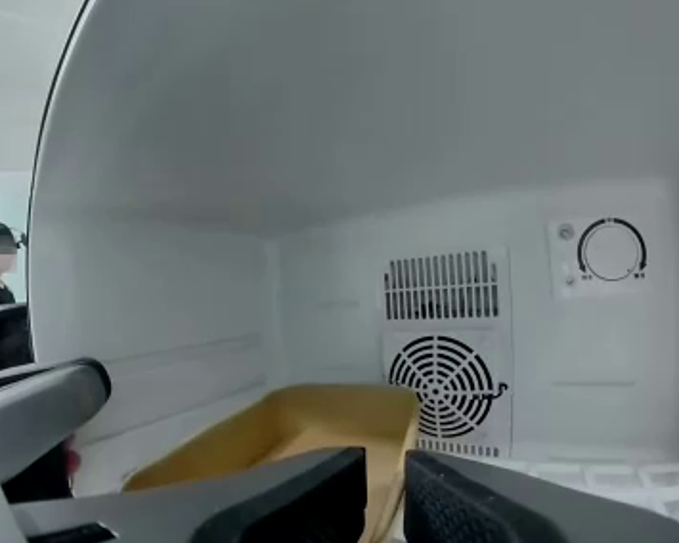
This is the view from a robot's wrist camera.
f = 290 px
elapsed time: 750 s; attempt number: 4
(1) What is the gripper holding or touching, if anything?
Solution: It looks like the gripper has the rim of a yellow tray between its fingers.
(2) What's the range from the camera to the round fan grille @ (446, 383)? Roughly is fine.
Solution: Seen from the camera, the round fan grille @ (446, 383) lies at a depth of 20 centimeters.
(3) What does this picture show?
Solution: A gripper reaches toward a yellow tray inside a white compartment that has vents, a round fan grille and a dial on its back wall.
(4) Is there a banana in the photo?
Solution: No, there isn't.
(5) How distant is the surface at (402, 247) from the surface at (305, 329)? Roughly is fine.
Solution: distance from the surface at (305, 329) to the surface at (402, 247) is roughly 13 centimeters
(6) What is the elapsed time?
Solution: 750 s
